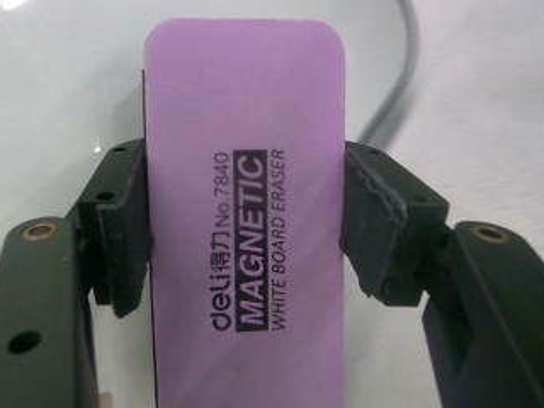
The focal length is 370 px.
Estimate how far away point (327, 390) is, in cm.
9.7
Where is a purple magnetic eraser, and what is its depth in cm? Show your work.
Location: (245, 75)
Edges: (152, 214), (340, 214)
Apparent span = 340 - 152 = 188 px
Physical span ≈ 4.9 cm
Depth = focal length * physical span / apparent span = 370 * 4.9 / 188 = 9.6 cm
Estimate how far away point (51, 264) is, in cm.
6.4
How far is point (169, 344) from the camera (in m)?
0.095
